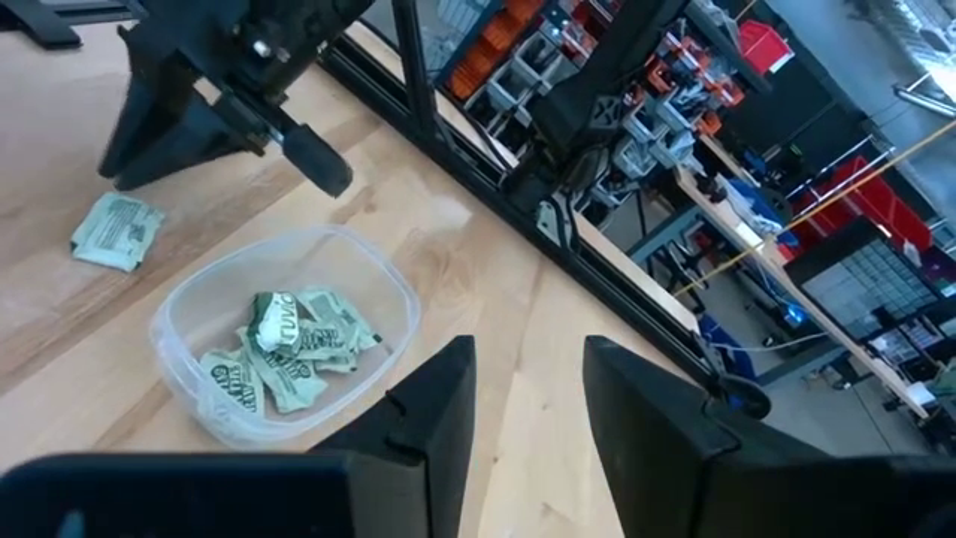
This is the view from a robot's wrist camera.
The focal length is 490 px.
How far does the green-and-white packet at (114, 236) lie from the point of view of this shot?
25.8 cm
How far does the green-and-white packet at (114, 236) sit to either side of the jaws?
20.8 cm left
